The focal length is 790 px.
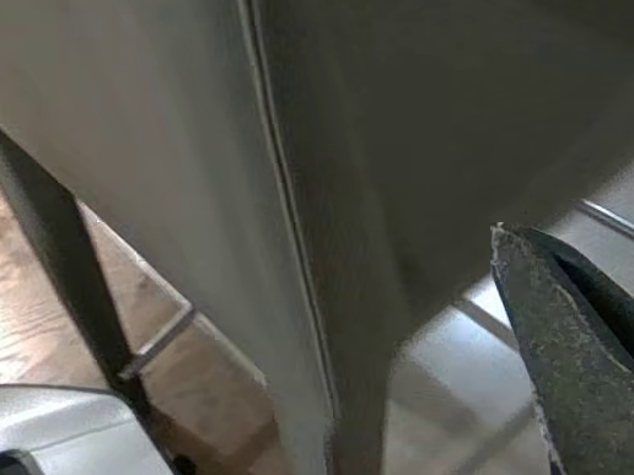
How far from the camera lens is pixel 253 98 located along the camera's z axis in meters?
0.197

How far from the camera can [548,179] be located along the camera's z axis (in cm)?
33.1

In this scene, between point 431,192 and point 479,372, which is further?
point 479,372

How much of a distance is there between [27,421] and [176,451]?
8.29 inches

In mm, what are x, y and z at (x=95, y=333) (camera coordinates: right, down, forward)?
(-212, 92, 740)

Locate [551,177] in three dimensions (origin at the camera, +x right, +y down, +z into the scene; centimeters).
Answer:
(8.6, -2.2, 33.1)

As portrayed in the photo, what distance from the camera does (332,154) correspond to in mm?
226

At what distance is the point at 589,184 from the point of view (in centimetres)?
35.4

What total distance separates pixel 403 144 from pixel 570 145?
0.062 meters

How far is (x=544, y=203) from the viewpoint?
337 millimetres

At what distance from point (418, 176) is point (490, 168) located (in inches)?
1.07

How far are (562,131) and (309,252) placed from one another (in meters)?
0.137

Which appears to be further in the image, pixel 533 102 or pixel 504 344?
pixel 504 344

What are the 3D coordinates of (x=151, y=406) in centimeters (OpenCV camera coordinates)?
(-18.9, 19.4, 89.2)

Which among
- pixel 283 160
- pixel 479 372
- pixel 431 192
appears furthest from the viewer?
pixel 479 372

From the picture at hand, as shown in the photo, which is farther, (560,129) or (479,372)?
(479,372)

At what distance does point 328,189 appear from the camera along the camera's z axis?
0.233 metres

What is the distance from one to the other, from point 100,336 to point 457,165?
519 millimetres

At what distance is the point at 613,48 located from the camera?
1.170 ft

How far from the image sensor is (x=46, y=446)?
2.219ft

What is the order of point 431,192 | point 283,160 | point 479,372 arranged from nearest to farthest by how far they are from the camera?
point 283,160 → point 431,192 → point 479,372

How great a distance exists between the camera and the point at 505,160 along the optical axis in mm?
326

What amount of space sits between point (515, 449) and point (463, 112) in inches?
23.18
